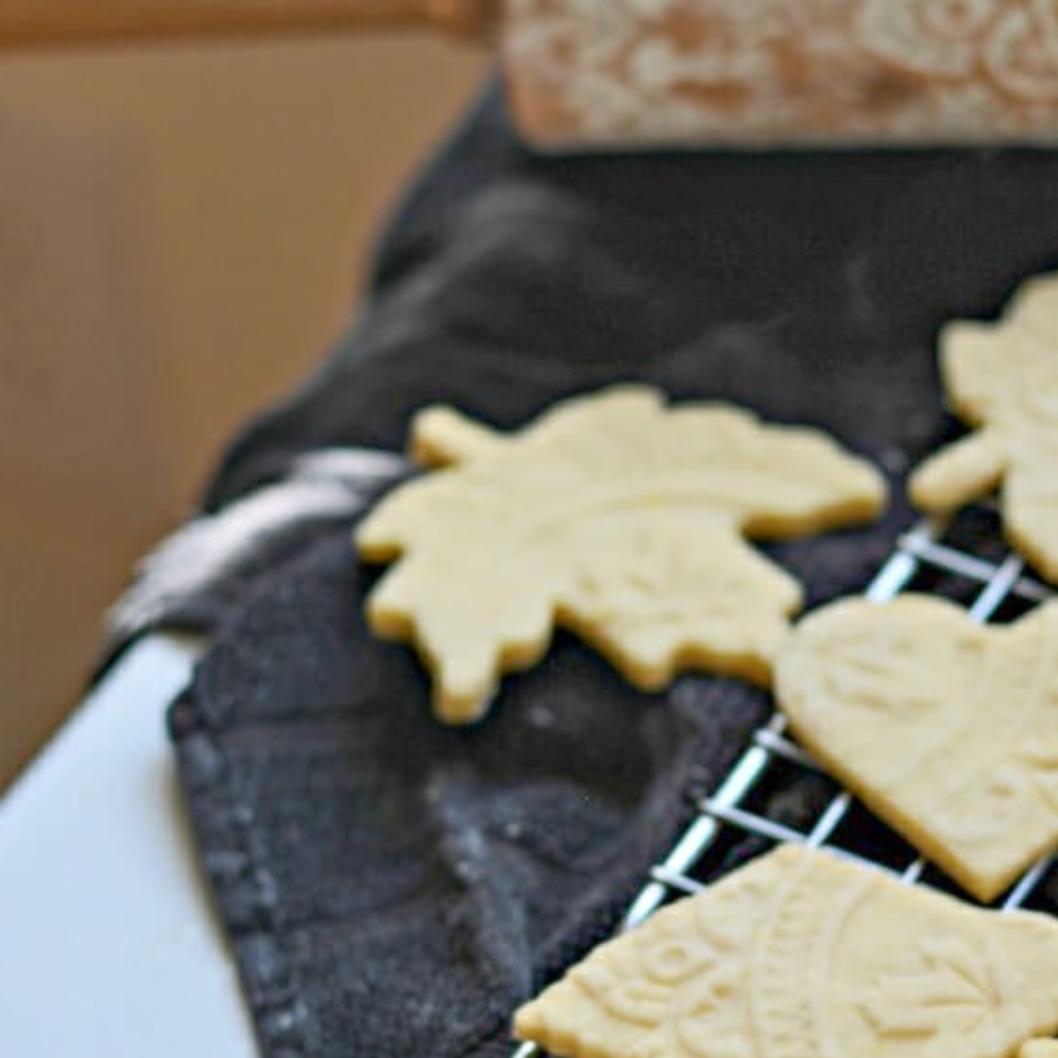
### Figure out the length of the maple leaf shaped cookie at <603, 540>. (Unit: cm)
7.8 cm

### So how far away from us is the maple leaf shaped cookie at <603, 540> in this picture (cm)?
56.0 cm

### The heart shaped cookie at <989, 718> — depth (cm)?
52.4 cm

